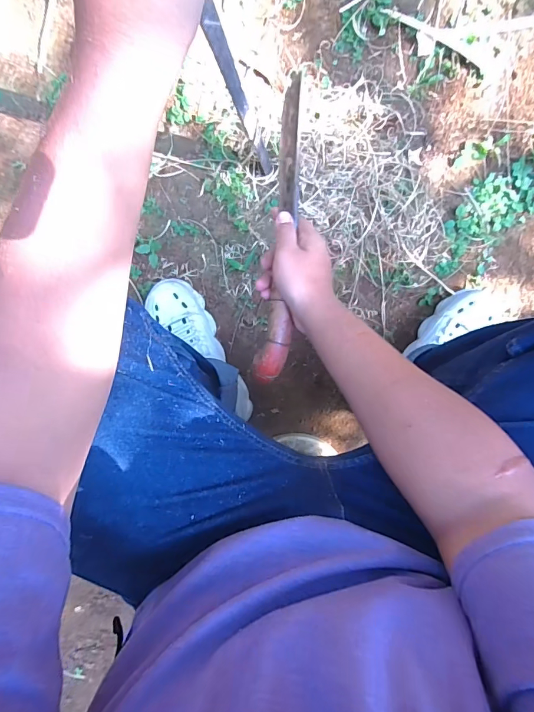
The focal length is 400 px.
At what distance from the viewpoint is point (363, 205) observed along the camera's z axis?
2.111 ft

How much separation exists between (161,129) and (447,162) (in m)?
0.480

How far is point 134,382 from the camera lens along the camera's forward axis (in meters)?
0.314

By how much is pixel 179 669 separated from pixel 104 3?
0.330 m

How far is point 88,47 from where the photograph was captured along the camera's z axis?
18.0cm

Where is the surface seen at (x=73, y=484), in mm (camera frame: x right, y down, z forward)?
(-123, 82, 253)

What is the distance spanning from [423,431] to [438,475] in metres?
0.033

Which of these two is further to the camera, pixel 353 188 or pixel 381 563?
pixel 353 188

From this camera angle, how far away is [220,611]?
0.828 ft

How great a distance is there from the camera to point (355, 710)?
179mm

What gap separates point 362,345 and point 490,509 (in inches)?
6.18

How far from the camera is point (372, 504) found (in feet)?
1.206

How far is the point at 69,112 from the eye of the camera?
0.184m

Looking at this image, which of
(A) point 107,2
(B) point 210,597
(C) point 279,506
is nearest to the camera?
(A) point 107,2

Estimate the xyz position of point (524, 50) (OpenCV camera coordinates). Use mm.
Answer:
(408, -483, 628)

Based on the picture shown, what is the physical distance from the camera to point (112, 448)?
11.91 inches

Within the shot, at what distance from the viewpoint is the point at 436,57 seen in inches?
24.88

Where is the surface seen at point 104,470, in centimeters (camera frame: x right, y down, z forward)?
(-12.4, 8.7, 30.2)

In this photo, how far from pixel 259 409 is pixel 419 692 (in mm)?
556

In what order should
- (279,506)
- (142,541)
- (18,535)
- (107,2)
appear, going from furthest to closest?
1. (279,506)
2. (142,541)
3. (18,535)
4. (107,2)

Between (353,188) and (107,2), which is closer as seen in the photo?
(107,2)

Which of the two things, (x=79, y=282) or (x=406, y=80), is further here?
(x=406, y=80)

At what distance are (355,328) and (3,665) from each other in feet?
1.056
